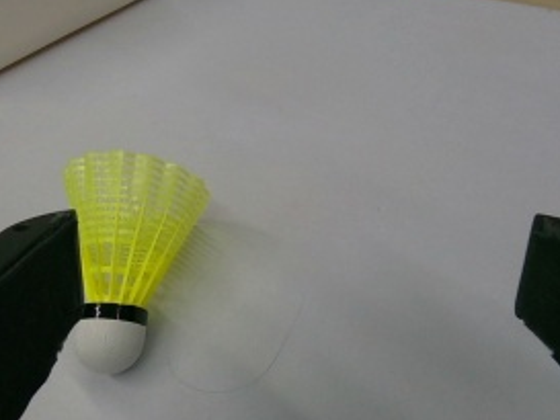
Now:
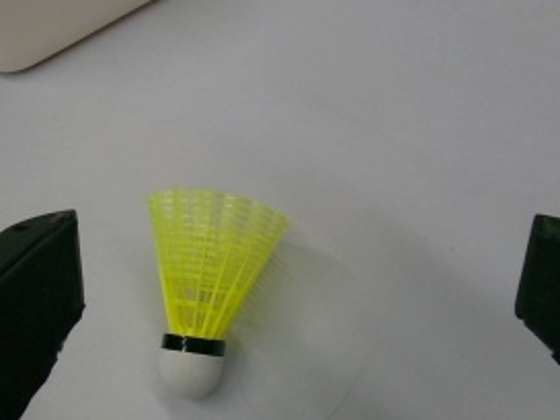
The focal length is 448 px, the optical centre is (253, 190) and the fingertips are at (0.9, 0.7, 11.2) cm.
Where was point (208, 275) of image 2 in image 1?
[122, 237]
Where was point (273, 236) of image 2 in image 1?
[192, 200]
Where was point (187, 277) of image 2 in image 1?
[101, 242]
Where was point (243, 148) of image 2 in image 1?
[172, 140]
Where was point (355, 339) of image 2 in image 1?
[285, 300]
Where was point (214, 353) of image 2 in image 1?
[134, 320]
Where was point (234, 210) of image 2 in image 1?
[147, 169]
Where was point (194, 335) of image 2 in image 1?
[111, 302]
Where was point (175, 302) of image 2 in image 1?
[90, 270]
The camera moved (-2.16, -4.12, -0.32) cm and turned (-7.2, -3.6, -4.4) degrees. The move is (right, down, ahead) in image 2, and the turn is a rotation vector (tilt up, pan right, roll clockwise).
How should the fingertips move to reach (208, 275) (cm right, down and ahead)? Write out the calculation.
Same point in image 1: (122, 237)
Lens distortion: small
With the camera's turn undone = (122, 237) rotated by (7.2, 3.6, 4.4) degrees = (151, 171)
Shift in y = 171 - 275 = -104 px
Pixels from centre = 171 - 190 = -19 px
Depth = (focal length * move down - pixels from centre * move ahead) / shift = (448 * (-4.12) - (-19) * (-0.32)) / (-104) = (-1845.76 - 6.08) / (-104) = -1851.84 / (-104) = 17.8 cm
Right of the camera = (x - centre x) * depth / focal length = (208 - 253) * 17.8 / 448 = -1.8 cm
Down from the camera = (y - centre y) * depth / focal length = (275 - 190) * 17.8 / 448 = 3.4 cm
From the fingertips = (right, down, depth) - fingertips = (-1.8, 3.4, 17.8) - (0.9, 0.7, 11.2) = (-2.7, 2.7, 6.6) cm
Between the fingers? no
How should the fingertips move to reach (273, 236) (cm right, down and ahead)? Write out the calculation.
Same point in image 1: (192, 200)
Lens distortion: small
With the camera's turn undone = (192, 200) rotated by (7.2, 3.6, 4.4) degrees = (222, 140)
Shift in y = 140 - 236 = -96 px
Pixels from centre = 140 - 190 = -50 px
Depth = (focal length * move down - pixels from centre * move ahead) / shift = (448 * (-4.12) - (-50) * (-0.32)) / (-96) = (-1845.76 - 16) / (-96) = -1861.76 / (-96) = 19.4 cm
Right of the camera = (x - centre x) * depth / focal length = (273 - 253) * 19.4 / 448 = 0.9 cm
Down from the camera = (y - centre y) * depth / focal length = (236 - 190) * 19.4 / 448 = 2.0 cm
From the fingertips = (right, down, depth) - fingertips = (0.9, 2.0, 19.4) - (0.9, 0.7, 11.2) = (0.0, 1.3, 8.2) cm
Between the fingers? no
